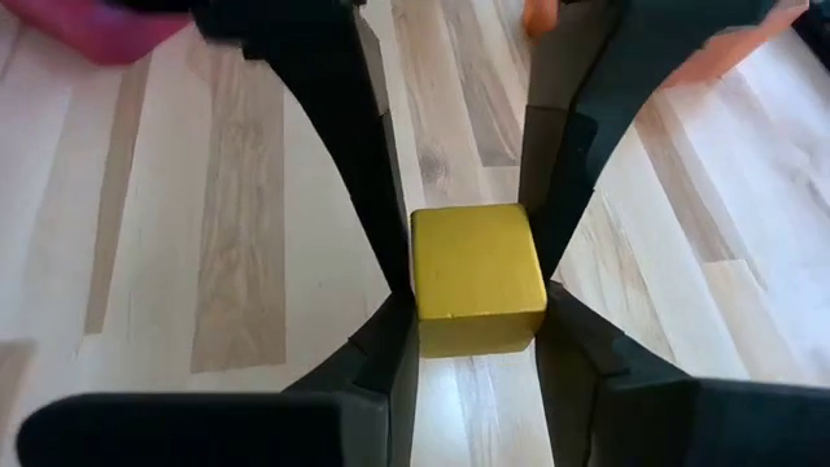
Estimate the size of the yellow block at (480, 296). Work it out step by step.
Actual span ≈ 3.8 cm
Opposite edges: (474, 207), (485, 353)
Span in the image = √((485 − 474)² + (353 − 207)²) = 146 px
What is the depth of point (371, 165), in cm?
9.7
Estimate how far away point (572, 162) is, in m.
0.098
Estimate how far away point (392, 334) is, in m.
0.078
